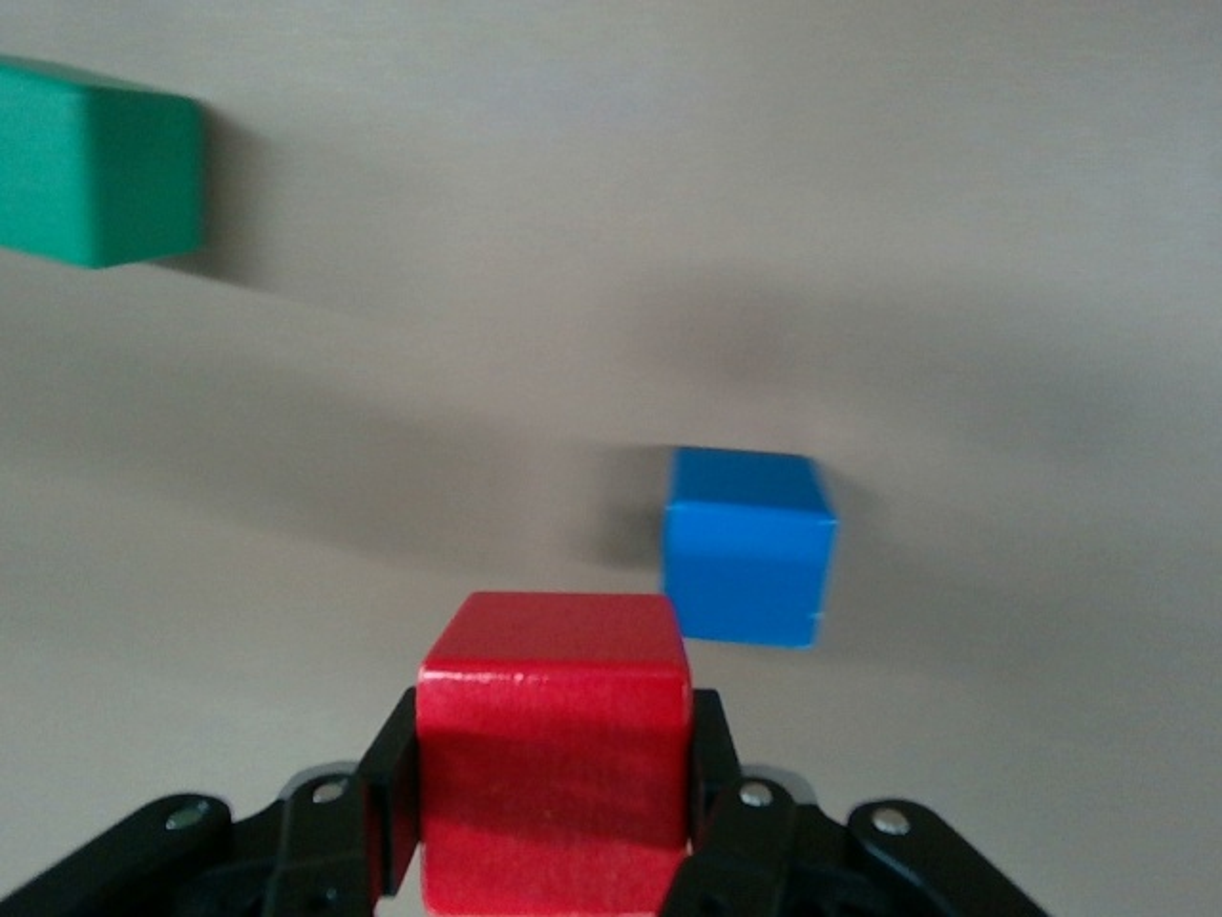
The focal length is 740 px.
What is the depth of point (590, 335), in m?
0.253
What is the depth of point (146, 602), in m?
0.313
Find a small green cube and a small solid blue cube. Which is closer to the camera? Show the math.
Small green cube: at (100, 151), depth ≈ 20.2 cm
Small solid blue cube: at (749, 535), depth ≈ 22.3 cm
Comparison: 20.2 < 22.3
Closer: small green cube
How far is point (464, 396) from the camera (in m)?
0.265
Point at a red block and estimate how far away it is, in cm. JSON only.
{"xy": [554, 698], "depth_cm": 13.6}
